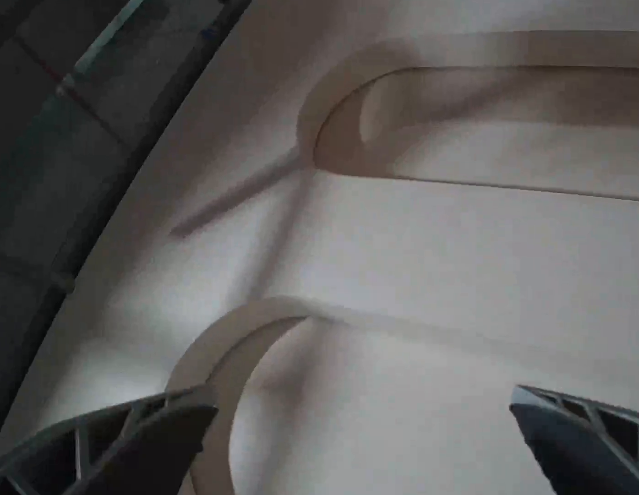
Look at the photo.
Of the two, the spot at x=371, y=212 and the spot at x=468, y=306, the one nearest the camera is the spot at x=468, y=306.
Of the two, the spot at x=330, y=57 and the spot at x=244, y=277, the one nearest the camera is the spot at x=244, y=277.
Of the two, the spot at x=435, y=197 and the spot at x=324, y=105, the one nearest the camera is the spot at x=435, y=197.
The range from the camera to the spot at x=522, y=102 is 173 cm.
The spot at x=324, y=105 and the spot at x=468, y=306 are 126 cm apart.
